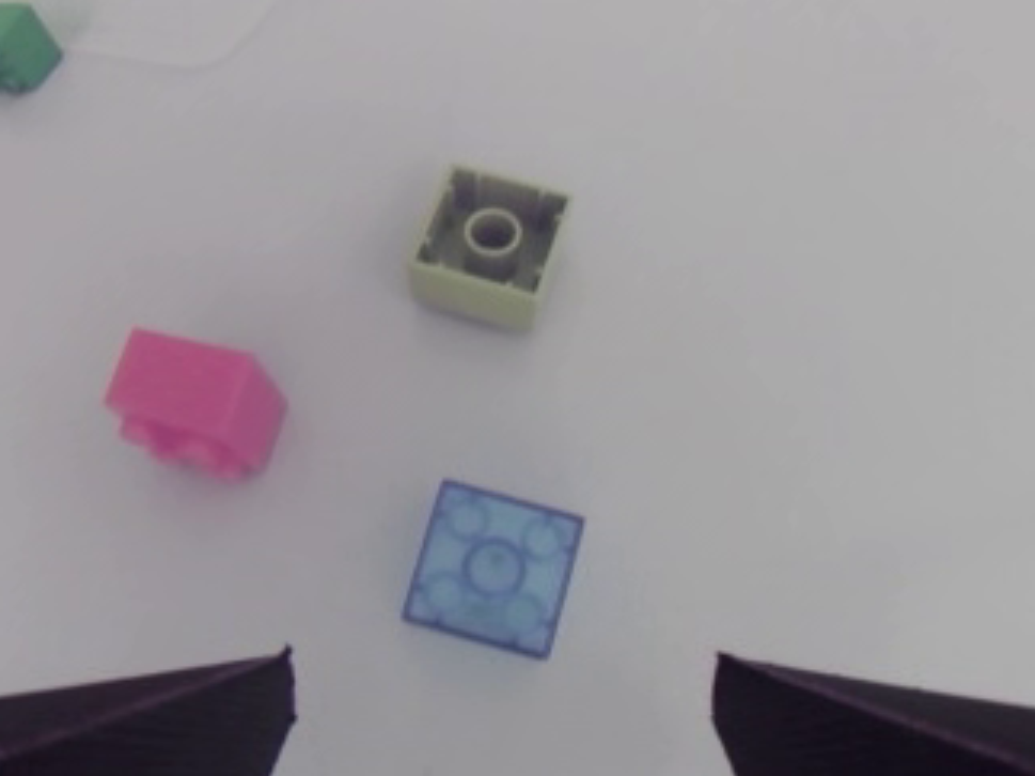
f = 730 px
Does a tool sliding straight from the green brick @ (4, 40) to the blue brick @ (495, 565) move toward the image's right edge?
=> Yes
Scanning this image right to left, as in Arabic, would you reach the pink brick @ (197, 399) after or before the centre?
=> After
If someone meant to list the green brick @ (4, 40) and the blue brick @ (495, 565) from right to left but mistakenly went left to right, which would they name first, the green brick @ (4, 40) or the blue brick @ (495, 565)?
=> The green brick
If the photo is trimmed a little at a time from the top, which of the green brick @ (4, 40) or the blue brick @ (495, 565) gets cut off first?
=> The green brick
